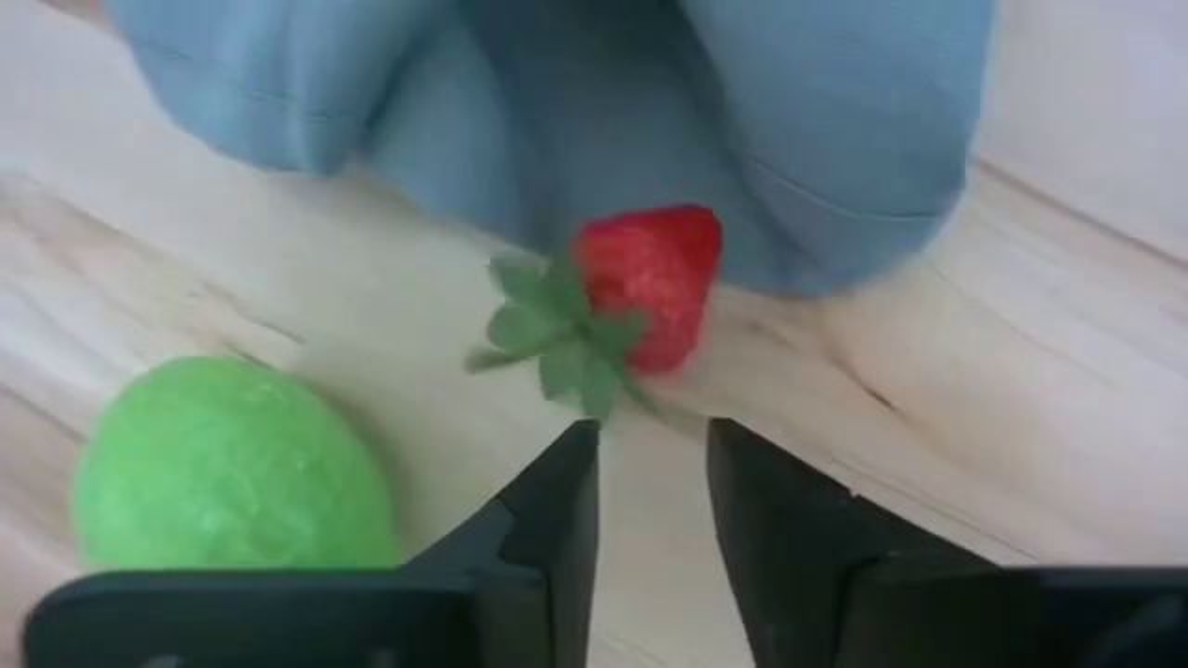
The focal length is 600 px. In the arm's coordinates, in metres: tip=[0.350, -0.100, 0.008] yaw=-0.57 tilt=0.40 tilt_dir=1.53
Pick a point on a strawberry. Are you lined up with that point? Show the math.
Strawberry: pixel (639, 288)
Spot straight below the gripper: (665, 424)
Gap right in the image ≈ -0.002 m
Gap up in the image ≈ 0.027 m
Image right, in the arm's axes = (cos(yaw), sin(yaw)) = (cos(-0.57), sin(-0.57)) = (0.842, -0.540)
Image up, in the arm's axes = (-sin(yaw), cos(yaw)) = (0.540, 0.842)
Move = gap right · image right + gap up · image up = -0.002 · (0.842, -0.540) + 0.027 · (0.540, 0.842) = (0.013, 0.024) m
Goal = tip + move = (0.350, -0.100) + (0.013, 0.024) = (0.363, -0.076) m
Distance to move = √(0.013² + 0.024²) = 0.027 m
Lined up (within 0.02 m)? 0.027 ≥ 0.02, so no
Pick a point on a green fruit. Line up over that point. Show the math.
Green fruit: pixel (234, 462)
Spot straight below the gripper: (665, 424)
Gap right in the image ≈ -0.071 m
Gap up in the image ≈ -0.003 m
Image right, in the arm's axes = (cos(yaw), sin(yaw)) = (cos(-0.57), sin(-0.57)) = (0.842, -0.540)
Image up, in the arm's axes = (-sin(yaw), cos(yaw)) = (0.540, 0.842)
Move = gap right · image right + gap up · image up = -0.071 · (0.842, -0.540) + (-0.003) · (0.540, 0.842) = (-0.061, 0.036) m
Goal = tip + move = (0.350, -0.100) + (-0.061, 0.036) = (0.289, -0.064) m
Distance to move = √((-0.061)² + 0.036²) = 0.071 m
Lined up before moving (within 0.02 m)? 0.071 ≥ 0.02, so no
